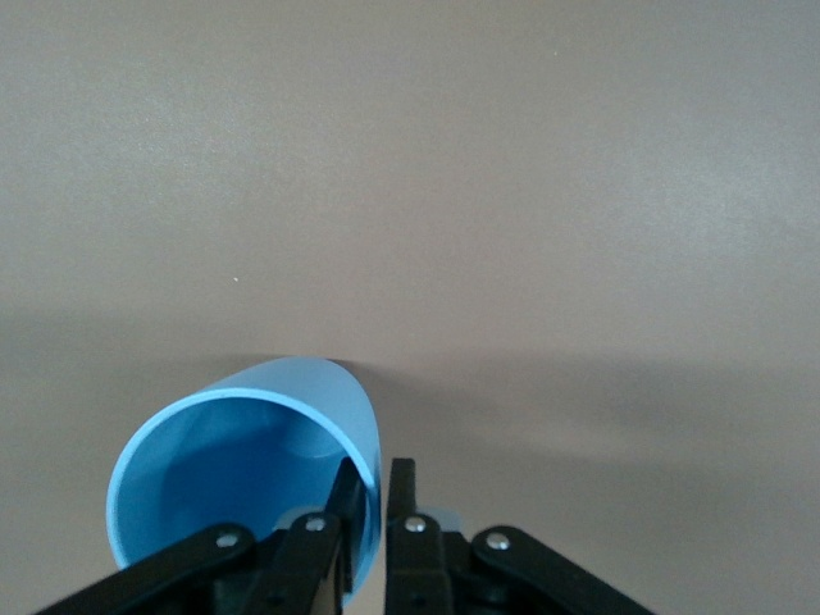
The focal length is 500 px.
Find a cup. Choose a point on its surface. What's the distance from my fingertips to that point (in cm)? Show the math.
Where the fingertips would meet: at (380, 490), depth ≈ 16.4 cm
Cup: at (249, 449), depth ≈ 21.4 cm
Forward = object depth − fingertip depth = 21.4 − 16.4 = 5.0 cm
Right of the fingertips ≈ -6.0 cm
Down from the fingertips ≈ 0.1 cm
Total distance = √(forward² + right² + down²) = √(5.0² + (-6.0)² + 0.1²) = 7.8 cm
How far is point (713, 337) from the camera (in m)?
0.241
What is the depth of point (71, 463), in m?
0.247
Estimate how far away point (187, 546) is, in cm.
10.8
